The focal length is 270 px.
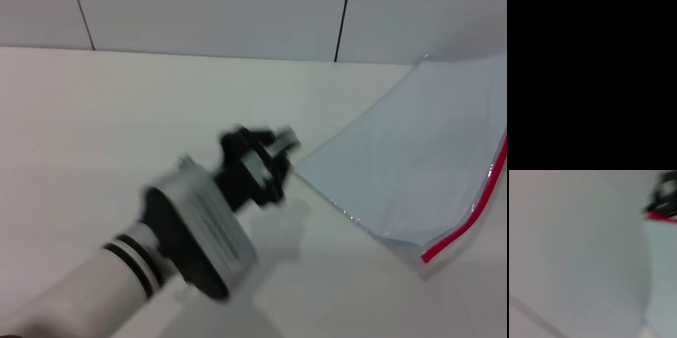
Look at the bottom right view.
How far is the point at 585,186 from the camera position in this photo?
1.882 ft

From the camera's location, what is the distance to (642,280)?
588 mm

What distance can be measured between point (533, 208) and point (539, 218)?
0.77 inches

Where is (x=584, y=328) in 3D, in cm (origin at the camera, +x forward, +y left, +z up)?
(49.4, 1.5, -13.4)

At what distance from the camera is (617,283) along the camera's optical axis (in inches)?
21.75

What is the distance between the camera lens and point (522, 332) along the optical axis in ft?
1.439

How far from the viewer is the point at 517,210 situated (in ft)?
1.602

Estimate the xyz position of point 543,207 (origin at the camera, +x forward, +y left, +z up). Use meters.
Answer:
(0.515, 0.093, 0.087)

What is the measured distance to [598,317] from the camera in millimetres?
514

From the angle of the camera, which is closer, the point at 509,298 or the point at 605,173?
the point at 509,298

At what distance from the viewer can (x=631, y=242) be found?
0.596 metres

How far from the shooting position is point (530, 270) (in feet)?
1.543

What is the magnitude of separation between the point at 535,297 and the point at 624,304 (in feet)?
0.601

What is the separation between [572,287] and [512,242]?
0.132 m

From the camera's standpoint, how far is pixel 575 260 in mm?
518

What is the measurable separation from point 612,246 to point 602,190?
0.127 meters

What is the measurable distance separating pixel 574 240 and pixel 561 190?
10.4cm

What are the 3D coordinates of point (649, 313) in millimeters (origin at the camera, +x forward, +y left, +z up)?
(576, -121, -128)

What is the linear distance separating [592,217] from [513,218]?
6.29 inches
